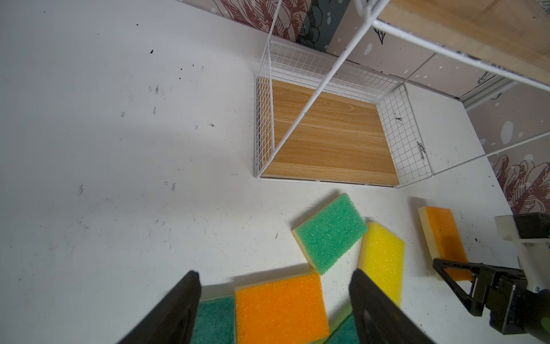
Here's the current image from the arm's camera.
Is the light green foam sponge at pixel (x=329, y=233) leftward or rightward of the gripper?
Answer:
right
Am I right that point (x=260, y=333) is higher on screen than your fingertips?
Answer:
no
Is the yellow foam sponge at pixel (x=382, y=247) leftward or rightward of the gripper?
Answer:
right
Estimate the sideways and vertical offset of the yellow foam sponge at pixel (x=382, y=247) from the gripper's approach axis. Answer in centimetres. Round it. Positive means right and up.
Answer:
[18, -17]
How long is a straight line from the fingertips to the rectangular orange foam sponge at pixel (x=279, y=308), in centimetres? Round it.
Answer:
18
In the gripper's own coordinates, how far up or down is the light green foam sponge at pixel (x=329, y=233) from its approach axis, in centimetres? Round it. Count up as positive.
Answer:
-13
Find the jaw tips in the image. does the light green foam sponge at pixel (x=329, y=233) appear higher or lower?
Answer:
higher
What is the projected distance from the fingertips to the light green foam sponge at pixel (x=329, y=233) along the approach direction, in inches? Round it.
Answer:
6
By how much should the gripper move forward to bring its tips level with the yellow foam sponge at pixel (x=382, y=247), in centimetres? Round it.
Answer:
17
